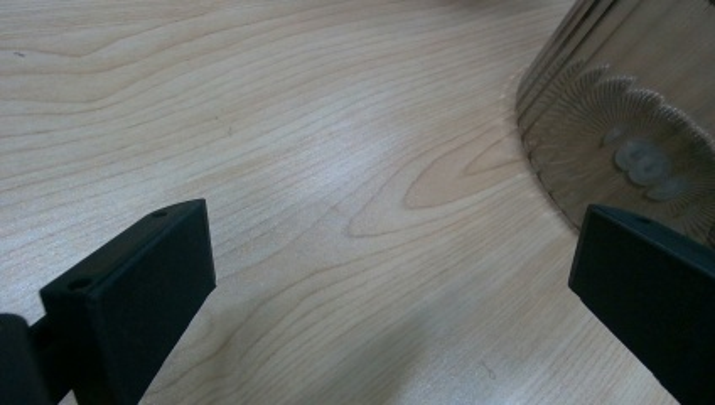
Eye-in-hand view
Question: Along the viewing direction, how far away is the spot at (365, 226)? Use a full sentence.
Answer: Relative to the camera, the spot at (365, 226) sits at a depth of 14.1 cm.

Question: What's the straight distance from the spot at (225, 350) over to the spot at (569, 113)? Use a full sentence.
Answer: The real-world distance between the spot at (225, 350) and the spot at (569, 113) is approximately 16.6 cm.

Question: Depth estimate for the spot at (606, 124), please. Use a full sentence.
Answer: The spot at (606, 124) appears at a camera distance of 14.7 cm.

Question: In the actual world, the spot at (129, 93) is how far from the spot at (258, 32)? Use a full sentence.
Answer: A straight line from the spot at (129, 93) to the spot at (258, 32) would be 6.9 cm long.

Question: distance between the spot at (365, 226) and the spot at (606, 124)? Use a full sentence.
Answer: The Euclidean distance from the spot at (365, 226) to the spot at (606, 124) measures 10.6 cm.

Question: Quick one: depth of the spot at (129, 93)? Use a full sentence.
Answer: The spot at (129, 93) appears at a camera distance of 14.3 cm.

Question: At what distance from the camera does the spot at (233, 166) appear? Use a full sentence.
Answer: In camera coordinates, the spot at (233, 166) has a depth of 13.9 cm.

